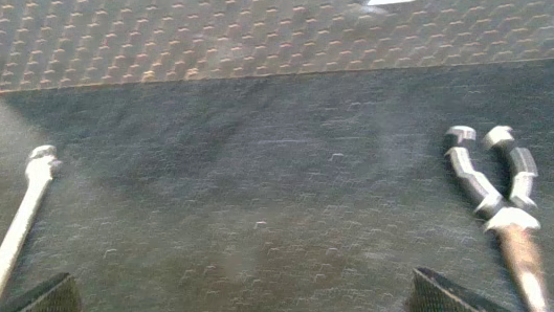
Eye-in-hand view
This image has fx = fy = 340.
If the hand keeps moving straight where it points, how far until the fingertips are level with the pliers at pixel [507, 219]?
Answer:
About 17.0 cm.
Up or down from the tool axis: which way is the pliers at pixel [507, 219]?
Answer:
For pointing at the pliers at pixel [507, 219], the required vertical shift in the gripper's frame is down.
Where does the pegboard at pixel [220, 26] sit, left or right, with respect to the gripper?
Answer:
Confirmed: left.
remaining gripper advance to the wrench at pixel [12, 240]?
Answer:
About 16.0 cm, forward only.
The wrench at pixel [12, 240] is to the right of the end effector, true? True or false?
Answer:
false
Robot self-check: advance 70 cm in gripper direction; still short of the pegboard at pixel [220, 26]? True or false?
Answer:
false
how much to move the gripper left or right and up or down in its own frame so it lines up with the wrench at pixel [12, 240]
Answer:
To center the wrench at pixel [12, 240] on the tool axis, the gripper moves 21.3 cm to the left and 12.0 cm down.
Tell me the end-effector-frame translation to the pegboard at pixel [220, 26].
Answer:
The gripper should go 3.4 cm to the left, 4.9 cm up and 29.9 cm forward.
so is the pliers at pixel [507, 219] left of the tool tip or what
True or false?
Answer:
false
